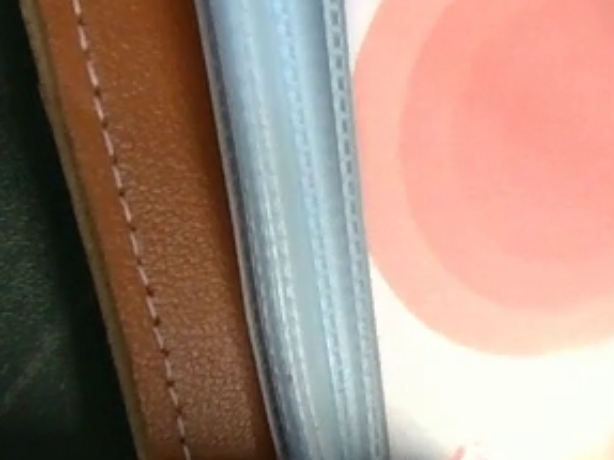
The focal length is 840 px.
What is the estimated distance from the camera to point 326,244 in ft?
0.286

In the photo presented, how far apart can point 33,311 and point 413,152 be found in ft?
0.130

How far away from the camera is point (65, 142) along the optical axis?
0.255 feet

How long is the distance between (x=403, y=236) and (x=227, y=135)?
0.021 meters

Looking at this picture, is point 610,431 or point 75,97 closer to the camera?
point 75,97

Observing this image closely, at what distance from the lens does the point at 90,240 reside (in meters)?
0.079

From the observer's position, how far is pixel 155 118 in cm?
8.2

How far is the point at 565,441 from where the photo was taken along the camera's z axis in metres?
0.105

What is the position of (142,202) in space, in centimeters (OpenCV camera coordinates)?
(-1.5, -0.2, 8.2)

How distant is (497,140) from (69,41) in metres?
0.044

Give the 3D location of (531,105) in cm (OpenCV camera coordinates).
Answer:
(2.5, -1.4, 9.2)

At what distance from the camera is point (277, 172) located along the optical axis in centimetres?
8.4

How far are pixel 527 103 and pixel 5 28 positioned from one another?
2.05 inches

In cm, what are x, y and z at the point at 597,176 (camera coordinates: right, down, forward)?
(3.5, -0.6, 9.6)

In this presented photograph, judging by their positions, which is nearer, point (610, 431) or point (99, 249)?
point (99, 249)

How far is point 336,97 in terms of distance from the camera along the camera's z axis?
8.4cm

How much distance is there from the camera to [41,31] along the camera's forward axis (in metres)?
0.077

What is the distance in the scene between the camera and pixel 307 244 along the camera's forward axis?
0.284 feet
